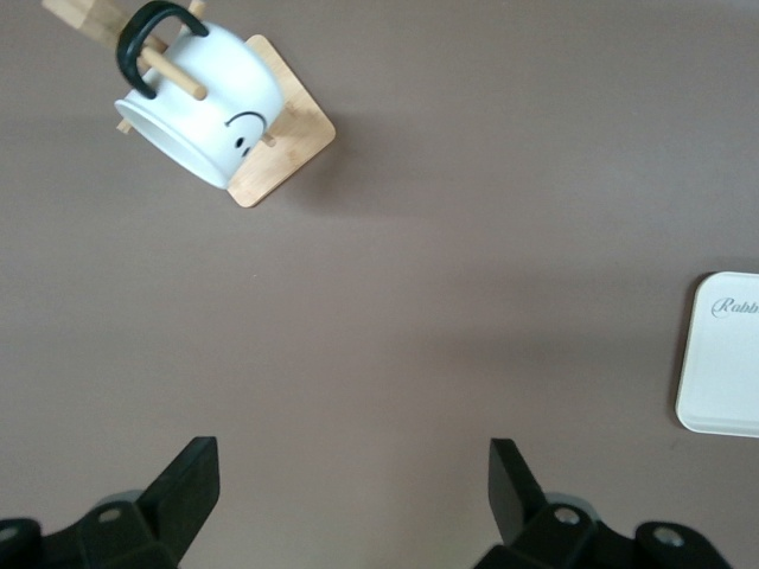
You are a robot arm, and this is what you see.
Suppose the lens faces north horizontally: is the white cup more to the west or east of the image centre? West.
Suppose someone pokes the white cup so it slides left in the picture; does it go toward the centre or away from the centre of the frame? Away from the centre.
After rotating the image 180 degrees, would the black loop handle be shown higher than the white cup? No.
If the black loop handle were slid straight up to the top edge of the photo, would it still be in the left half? Yes.
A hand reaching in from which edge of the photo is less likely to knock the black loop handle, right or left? Right.
